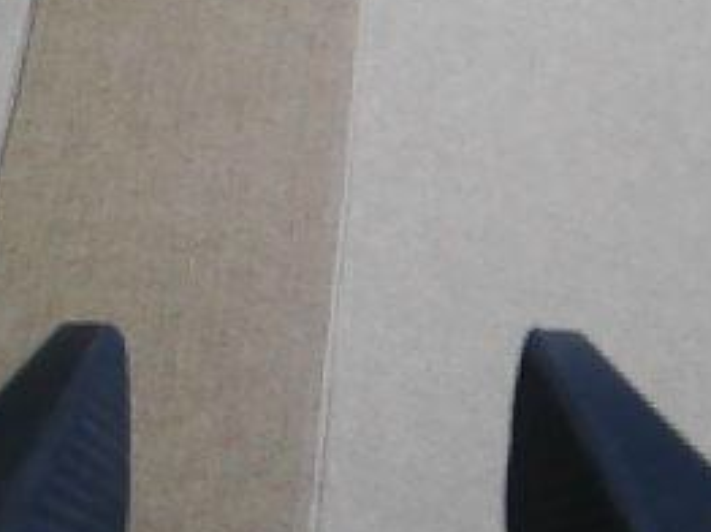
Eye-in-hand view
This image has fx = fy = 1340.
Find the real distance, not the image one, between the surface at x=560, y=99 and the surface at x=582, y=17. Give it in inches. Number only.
1.2
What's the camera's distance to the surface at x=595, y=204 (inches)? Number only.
15.7
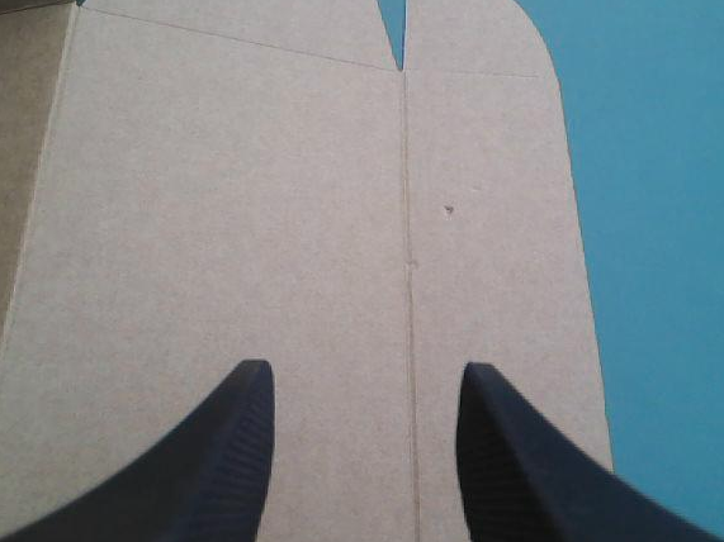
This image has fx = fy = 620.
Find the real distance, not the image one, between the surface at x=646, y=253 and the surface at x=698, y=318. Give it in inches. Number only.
1.7
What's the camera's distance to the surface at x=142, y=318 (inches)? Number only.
12.0
